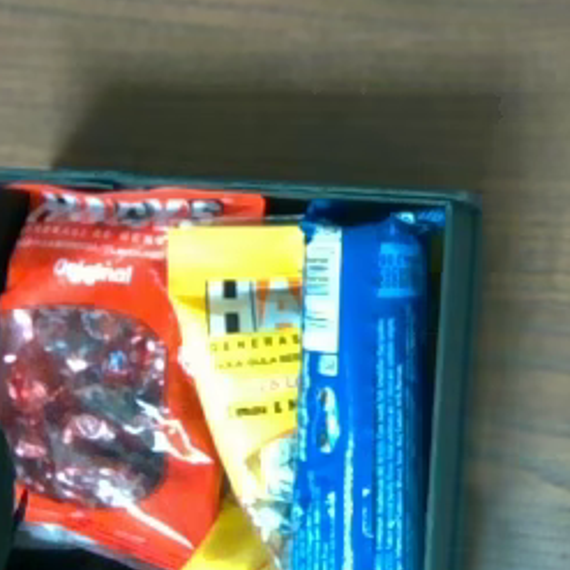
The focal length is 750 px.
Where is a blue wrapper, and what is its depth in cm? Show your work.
Location: (363, 453)
Endpoints: (299, 418), (423, 422)
Size in the image = sqrt((423 - 299)**2 + (422 - 418)**2) = 124 px
Actual size ~ 4.1 cm
Distance = focal length * actual size / size in the image = 750 * 4.1 / 124 = 24.8 cm
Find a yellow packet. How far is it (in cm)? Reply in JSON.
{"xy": [236, 264], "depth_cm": 27.7}
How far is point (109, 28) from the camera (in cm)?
34.2
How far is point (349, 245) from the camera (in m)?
0.24
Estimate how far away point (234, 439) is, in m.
0.27
